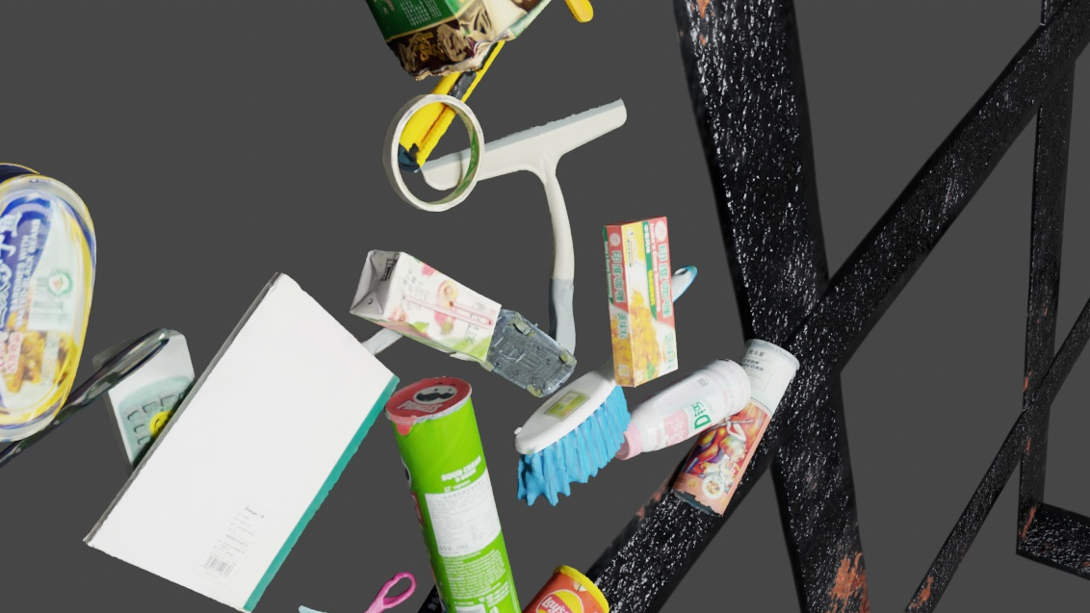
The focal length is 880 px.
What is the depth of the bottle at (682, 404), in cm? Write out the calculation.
Edges: (616, 454), (749, 379)
True size parallel to the image plane ≈ 17.0 cm
Size in the image = √((749 - 616)² + (454 - 379)²) = 153 px
Distance = focal length × true size / size in the image = 880 × 17.0 / 153 = 97.8 cm
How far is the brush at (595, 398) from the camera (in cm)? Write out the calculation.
Edges: (696, 273), (518, 453)
True size parallel to the image plane ≈ 25.9 cm
Size in the image = √((696 - 518)² + (453 - 273)²) = 253 px
Distance = focal length × true size / size in the image = 880 × 25.9 / 253 = 90.1 cm
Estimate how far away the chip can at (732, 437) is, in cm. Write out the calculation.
Edges: (778, 346), (694, 506)
True size parallel to the image plane ≈ 22.2 cm
Size in the image = √((778 - 694)² + (506 - 346)²) = 181 px
Distance = focal length × true size / size in the image = 880 × 22.2 / 181 = 107.9 cm
